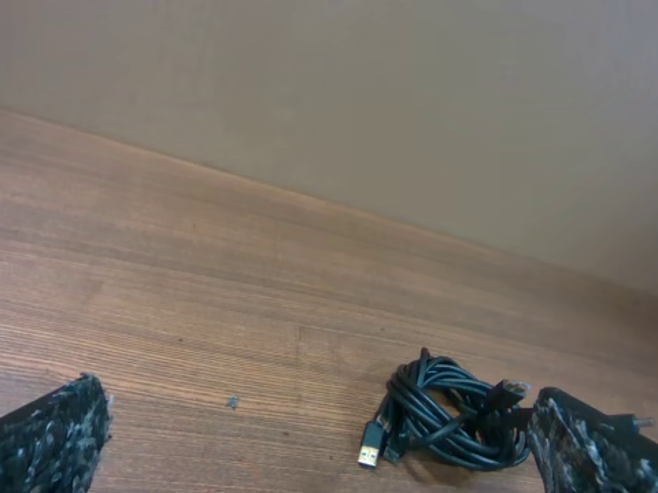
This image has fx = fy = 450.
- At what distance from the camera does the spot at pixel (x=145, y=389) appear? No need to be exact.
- It's about 282 mm away.
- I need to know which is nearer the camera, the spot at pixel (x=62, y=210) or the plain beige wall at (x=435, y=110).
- The spot at pixel (x=62, y=210) is closer.
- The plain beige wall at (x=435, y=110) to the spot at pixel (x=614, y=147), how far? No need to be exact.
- That's roughly 275 mm.
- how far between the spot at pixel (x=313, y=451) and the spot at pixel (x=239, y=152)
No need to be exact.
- Roughly 420 mm in a straight line.
